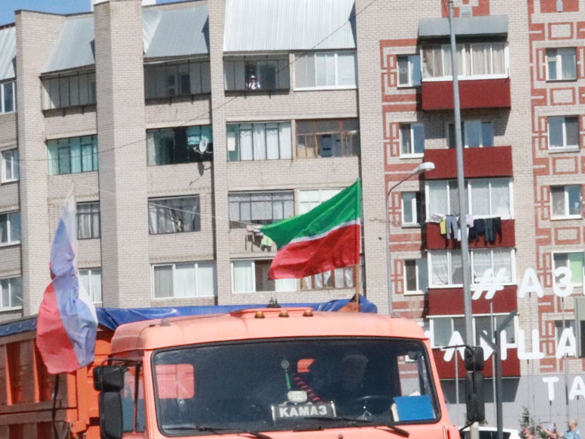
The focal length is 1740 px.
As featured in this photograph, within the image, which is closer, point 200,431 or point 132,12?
point 200,431

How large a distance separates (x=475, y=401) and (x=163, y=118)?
55.3m

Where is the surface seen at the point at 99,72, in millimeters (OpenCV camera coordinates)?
(-7249, -5534, 66971)

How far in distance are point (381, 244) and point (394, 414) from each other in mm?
51524

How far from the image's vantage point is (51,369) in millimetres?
12303

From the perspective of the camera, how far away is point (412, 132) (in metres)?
63.0

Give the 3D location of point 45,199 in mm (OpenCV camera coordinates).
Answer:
(-9539, -754, 68717)

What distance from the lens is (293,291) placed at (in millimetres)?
63662

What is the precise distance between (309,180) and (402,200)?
3.77 meters

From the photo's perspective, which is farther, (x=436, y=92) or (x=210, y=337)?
(x=436, y=92)

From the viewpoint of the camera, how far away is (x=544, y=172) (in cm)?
6203

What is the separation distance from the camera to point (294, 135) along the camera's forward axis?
211 ft

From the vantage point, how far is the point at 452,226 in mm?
59455

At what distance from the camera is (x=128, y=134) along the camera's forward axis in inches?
2608

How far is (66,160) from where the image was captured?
6816 centimetres

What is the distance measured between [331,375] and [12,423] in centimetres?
356

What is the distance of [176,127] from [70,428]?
2130 inches

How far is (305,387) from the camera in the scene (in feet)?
35.9

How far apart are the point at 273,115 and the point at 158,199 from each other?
5.44m

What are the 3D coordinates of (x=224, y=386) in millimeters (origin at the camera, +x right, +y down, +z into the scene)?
(-425, 1040, 10874)

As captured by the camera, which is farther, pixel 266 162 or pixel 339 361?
pixel 266 162
